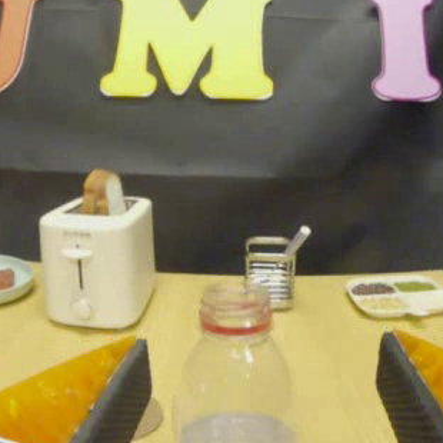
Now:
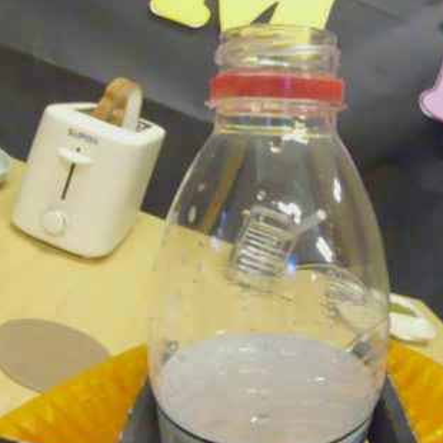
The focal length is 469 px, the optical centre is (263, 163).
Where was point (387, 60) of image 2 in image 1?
[330, 64]
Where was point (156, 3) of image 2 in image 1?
[105, 85]
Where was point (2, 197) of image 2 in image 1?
[35, 300]
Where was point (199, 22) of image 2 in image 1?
[149, 90]
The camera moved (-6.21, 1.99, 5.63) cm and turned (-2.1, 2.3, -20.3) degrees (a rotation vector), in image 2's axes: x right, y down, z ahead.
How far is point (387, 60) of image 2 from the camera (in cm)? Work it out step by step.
In image 1: (330, 64)
Lens distortion: too large to triangulate
Estimated depth ≈ 85.5 cm
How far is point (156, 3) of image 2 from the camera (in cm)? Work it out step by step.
In image 1: (105, 85)
Lens distortion: too large to triangulate
Estimated depth ≈ 78.5 cm
